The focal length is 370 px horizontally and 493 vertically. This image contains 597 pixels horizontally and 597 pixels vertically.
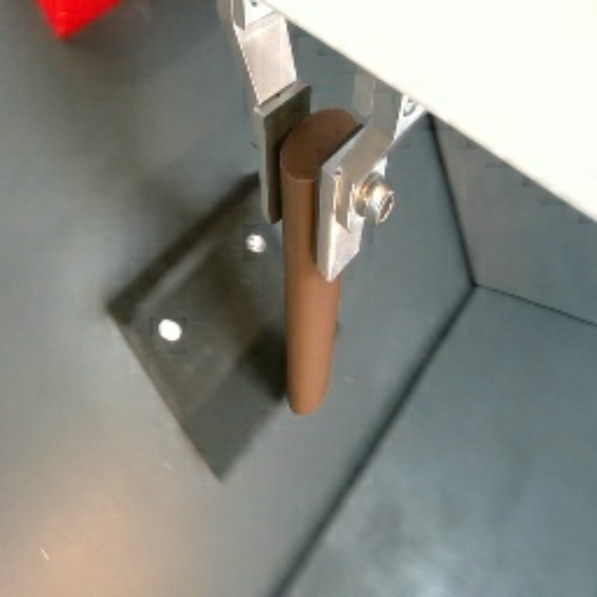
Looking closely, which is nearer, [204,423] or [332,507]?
[204,423]

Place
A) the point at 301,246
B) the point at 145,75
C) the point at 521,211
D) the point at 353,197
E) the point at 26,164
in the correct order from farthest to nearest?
the point at 521,211 → the point at 145,75 → the point at 26,164 → the point at 301,246 → the point at 353,197

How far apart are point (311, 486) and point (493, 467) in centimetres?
17.9

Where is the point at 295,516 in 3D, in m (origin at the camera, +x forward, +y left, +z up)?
(0.311, -0.003, -0.141)

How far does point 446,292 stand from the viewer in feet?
1.345

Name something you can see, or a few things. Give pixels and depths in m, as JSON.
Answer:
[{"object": "slim dark-brown oval-section peg", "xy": [306, 304], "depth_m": 0.168}]

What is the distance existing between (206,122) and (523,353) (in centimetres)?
37.2

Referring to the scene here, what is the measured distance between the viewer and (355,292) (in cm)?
33.4

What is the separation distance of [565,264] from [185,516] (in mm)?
428

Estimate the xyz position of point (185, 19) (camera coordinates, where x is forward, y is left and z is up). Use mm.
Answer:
(237, 70, 137)

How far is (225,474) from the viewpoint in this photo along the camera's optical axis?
0.231 metres

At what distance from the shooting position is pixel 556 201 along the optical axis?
37.6cm

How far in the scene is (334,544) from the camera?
0.314 m

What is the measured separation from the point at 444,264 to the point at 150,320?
0.316 meters

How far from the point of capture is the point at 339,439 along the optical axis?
334mm

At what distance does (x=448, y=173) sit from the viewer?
387 millimetres

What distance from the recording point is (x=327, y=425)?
12.78 inches

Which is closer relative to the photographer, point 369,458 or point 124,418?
point 124,418
